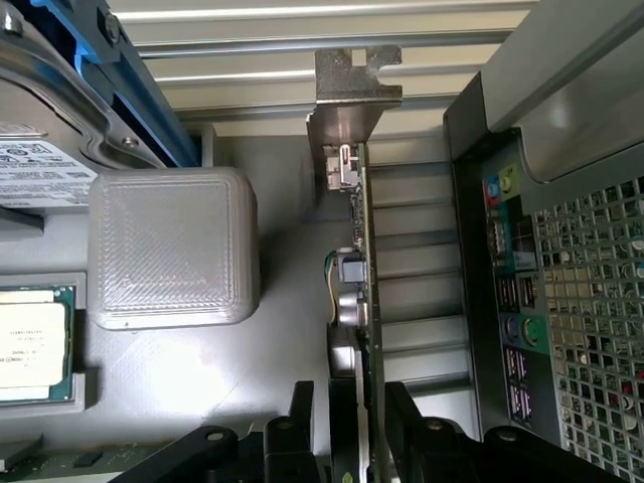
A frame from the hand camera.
Input: Would the case at (594, 352) be more than 7.7 inches from the camera in this shot?
Output: no
Input: Which one's further back, the spot at pixel (74, 181) or the spot at pixel (21, 141)?
Output: the spot at pixel (74, 181)
Input: Need to know how much deeper the spot at pixel (139, 25) is than the spot at pixel (29, 49).
Output: 5.9 inches
Input: How far apart are the case at (594, 352) and the spot at pixel (416, 275) in real space, point to point?
Output: 3.7 inches
Input: What's the straight distance from the spot at pixel (354, 265) over to the spot at pixel (21, 141)?
Output: 4.0 inches
Input: What depth does the camera see the spot at pixel (354, 265) at?
Output: 5.1 inches
Input: what depth is the spot at pixel (416, 275) at
Output: 8.6 inches
Input: The spot at pixel (19, 247) closer than 20 inches to the lens?
Output: yes
